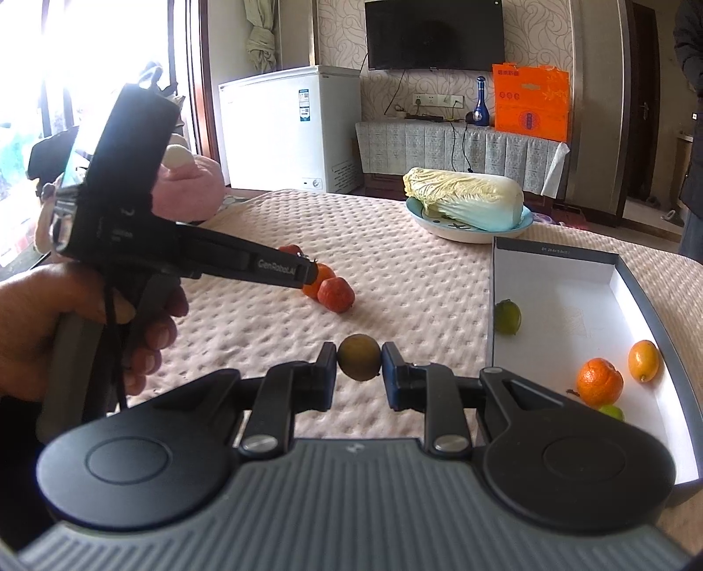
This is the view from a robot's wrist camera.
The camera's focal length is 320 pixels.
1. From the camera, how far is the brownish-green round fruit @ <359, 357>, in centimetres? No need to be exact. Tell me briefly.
Approximately 12 cm.
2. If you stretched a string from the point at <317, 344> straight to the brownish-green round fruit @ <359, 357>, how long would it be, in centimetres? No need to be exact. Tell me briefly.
Roughly 17 cm.
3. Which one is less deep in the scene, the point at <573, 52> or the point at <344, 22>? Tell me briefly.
Looks like the point at <573, 52>.
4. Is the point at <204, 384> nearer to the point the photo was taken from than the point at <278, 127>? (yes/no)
Yes.
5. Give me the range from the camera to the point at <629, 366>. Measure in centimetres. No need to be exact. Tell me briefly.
Somewhere near 20 cm.
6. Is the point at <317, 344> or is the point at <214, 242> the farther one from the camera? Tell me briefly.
The point at <317, 344> is farther.
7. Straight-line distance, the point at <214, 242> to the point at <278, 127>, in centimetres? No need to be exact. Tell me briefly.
It's about 195 cm.
